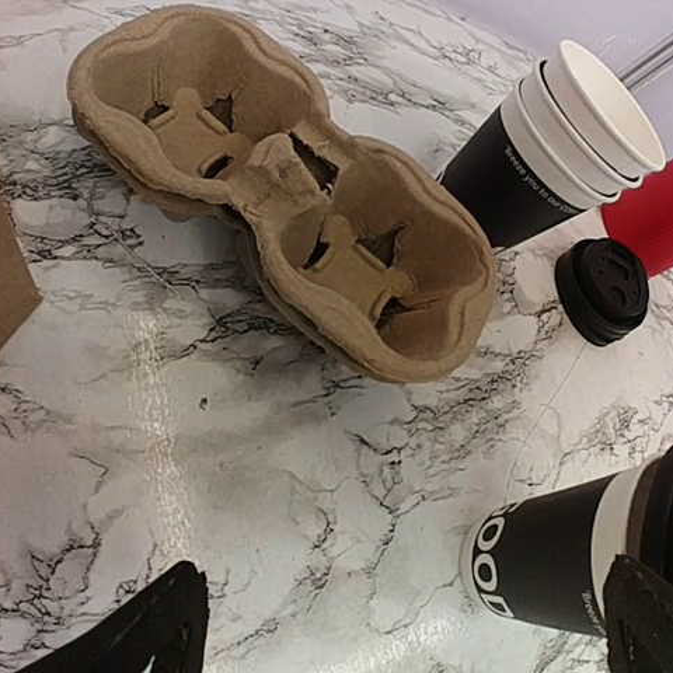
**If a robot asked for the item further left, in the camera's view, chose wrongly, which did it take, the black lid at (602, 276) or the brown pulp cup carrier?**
the black lid

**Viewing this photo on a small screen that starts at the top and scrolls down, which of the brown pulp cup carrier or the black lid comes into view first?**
the brown pulp cup carrier

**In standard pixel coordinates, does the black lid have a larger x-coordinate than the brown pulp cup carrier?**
yes

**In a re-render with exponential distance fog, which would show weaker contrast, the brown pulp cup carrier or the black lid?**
the black lid

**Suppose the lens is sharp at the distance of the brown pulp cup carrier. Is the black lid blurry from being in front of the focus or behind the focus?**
behind the focus

